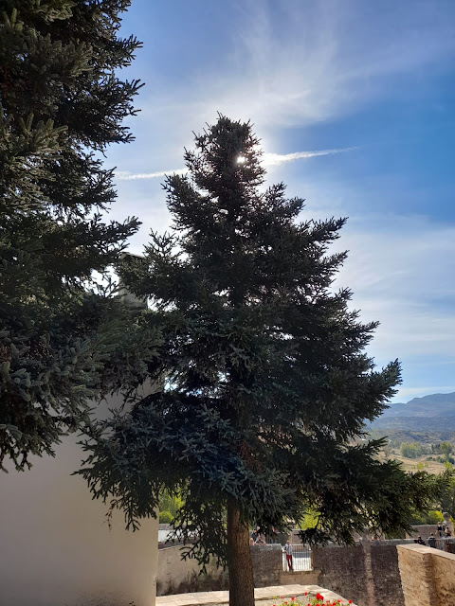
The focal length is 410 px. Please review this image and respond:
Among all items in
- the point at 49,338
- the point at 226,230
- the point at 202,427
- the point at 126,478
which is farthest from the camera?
the point at 226,230

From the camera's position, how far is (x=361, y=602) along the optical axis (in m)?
17.7

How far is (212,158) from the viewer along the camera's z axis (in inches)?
357

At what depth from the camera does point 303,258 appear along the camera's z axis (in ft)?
26.9

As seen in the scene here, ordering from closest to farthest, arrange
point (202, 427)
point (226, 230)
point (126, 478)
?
1. point (126, 478)
2. point (202, 427)
3. point (226, 230)

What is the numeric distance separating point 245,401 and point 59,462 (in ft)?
12.9

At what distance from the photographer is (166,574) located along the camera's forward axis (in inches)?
539

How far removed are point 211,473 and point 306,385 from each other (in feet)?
7.44

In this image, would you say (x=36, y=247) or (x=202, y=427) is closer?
(x=36, y=247)

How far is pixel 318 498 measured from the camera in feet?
23.8

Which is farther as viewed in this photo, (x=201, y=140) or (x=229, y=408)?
(x=201, y=140)

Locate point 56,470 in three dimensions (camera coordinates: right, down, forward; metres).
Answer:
(-3.33, 3.25, 7.92)

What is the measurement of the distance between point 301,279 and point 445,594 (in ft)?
25.3

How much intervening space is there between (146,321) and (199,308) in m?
1.03

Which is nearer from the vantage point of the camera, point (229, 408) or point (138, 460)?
point (138, 460)

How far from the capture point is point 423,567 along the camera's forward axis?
9516 mm

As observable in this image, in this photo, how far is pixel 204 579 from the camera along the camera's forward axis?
14.7 metres

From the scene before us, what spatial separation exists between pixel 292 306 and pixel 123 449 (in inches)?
164

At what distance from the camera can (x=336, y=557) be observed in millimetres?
17734

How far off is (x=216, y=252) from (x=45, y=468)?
5.37m

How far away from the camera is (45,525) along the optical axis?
25.2ft

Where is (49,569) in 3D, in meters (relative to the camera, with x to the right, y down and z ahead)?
(-3.31, 4.96, 7.58)

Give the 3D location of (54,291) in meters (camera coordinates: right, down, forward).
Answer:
(-2.68, -0.18, 6.32)
